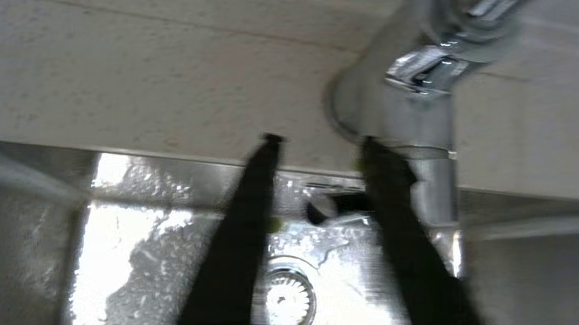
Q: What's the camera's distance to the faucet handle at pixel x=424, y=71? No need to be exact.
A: It's roughly 0.16 m from the lens.
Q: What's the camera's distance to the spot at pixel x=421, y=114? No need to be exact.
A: It's roughly 0.17 m from the lens.
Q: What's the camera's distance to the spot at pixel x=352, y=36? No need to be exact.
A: It's roughly 0.24 m from the lens.
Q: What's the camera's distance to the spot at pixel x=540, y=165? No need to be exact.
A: It's roughly 0.26 m from the lens.
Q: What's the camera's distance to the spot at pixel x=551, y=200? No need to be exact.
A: It's roughly 0.26 m from the lens.
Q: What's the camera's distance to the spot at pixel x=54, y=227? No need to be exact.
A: It's roughly 0.32 m from the lens.
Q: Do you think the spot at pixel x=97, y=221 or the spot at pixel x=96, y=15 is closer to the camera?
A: The spot at pixel x=96, y=15 is closest.
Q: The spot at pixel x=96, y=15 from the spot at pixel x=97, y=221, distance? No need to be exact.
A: 0.24 m or so.
